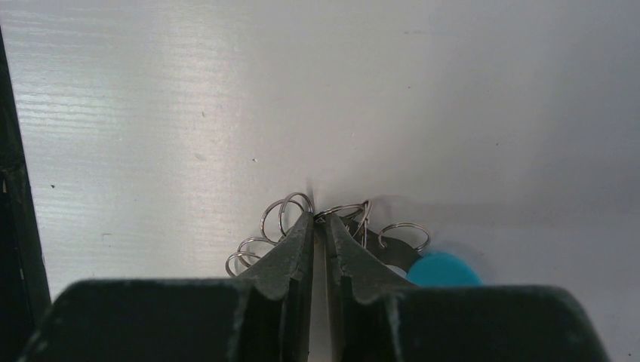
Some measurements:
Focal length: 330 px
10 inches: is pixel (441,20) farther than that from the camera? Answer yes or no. No.
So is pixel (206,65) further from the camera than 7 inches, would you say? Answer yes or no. No.
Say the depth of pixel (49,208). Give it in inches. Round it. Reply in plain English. The camera sees pixel (49,208) at a depth of 7 inches.
